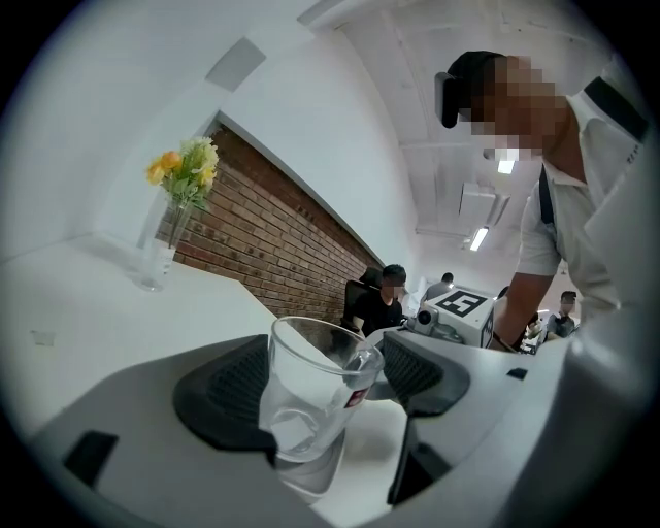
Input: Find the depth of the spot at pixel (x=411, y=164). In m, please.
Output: about 2.038 metres
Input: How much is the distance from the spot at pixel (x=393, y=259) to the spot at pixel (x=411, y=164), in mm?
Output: about 1570 millimetres
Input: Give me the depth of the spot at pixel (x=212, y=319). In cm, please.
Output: about 28.2 centimetres
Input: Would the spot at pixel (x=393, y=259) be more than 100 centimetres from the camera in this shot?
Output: yes
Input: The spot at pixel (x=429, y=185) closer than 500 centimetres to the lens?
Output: yes
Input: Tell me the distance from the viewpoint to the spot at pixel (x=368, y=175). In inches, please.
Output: about 53.7 inches
